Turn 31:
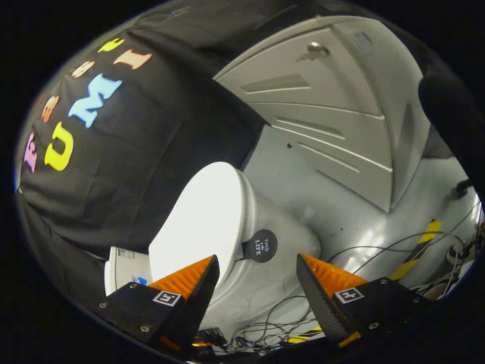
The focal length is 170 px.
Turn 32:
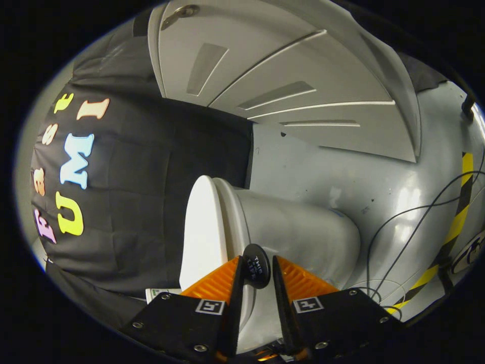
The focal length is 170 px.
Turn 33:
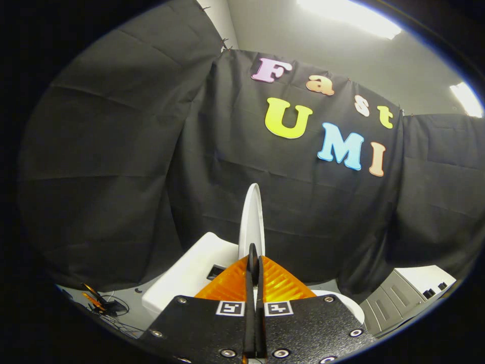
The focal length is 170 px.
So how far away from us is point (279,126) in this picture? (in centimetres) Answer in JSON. {"answer_cm": 100.6}
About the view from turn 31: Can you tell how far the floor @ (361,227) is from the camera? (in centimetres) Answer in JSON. {"answer_cm": 39.4}
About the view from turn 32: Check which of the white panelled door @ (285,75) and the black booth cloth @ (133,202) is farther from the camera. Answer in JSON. {"answer": "black booth cloth"}
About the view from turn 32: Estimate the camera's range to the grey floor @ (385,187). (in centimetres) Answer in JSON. {"answer_cm": 31.3}
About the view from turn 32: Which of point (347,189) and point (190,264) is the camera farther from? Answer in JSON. {"answer": "point (347,189)"}
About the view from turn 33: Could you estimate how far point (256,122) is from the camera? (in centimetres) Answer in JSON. {"answer_cm": 100.0}
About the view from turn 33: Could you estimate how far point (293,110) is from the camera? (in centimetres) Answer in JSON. {"answer_cm": 101.3}
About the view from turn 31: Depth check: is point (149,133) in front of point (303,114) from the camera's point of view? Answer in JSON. {"answer": false}
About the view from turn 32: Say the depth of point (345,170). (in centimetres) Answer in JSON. {"answer_cm": 43.9}
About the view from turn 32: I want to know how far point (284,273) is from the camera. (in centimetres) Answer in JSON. {"answer_cm": 9.8}
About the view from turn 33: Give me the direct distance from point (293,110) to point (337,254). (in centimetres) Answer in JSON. {"answer_cm": 127.8}
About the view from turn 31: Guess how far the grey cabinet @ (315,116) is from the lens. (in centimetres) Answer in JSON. {"answer_cm": 22.9}
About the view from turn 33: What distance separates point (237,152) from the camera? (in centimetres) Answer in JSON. {"answer_cm": 99.3}
